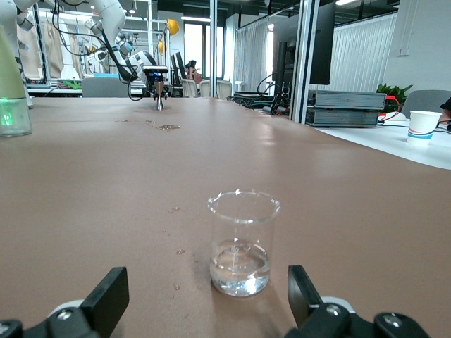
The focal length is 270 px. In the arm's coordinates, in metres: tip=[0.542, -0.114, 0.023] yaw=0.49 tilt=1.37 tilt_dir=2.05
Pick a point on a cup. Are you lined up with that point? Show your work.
Cup: at (234, 255)
Going straight down, the gripper lands at: (207, 314)
Gap right in the image ~ 0.016 m
Gap up in the image ~ 0.026 m
Image right, in the arm's axes = (cos(yaw), sin(yaw)) = (cos(0.49), sin(0.49)) = (0.882, 0.471)
Image up, in the arm's axes = (-sin(yaw), cos(yaw)) = (-0.471, 0.882)
Move = gap right * image right + gap up * image up = 0.016 * (0.882, 0.471) + 0.026 * (-0.471, 0.882) = (0.002, 0.030) m
New position = tip + move = (0.542, -0.114) + (0.002, 0.030) = (0.544, -0.084) m
Distance to move = sqrt(0.002**2 + 0.030**2) = 0.030 m
Lined up (within 0.02 m)? 0.030 >= 0.02, so no
